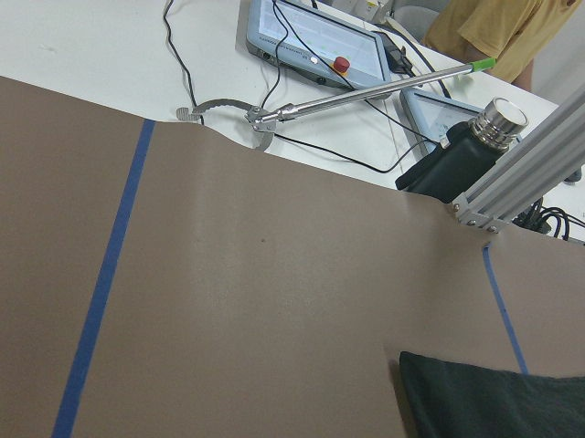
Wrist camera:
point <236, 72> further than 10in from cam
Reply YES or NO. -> YES
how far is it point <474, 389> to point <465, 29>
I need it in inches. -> 46.5
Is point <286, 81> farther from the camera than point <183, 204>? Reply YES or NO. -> YES
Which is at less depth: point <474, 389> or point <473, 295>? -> point <474, 389>
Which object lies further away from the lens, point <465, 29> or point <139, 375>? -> point <465, 29>
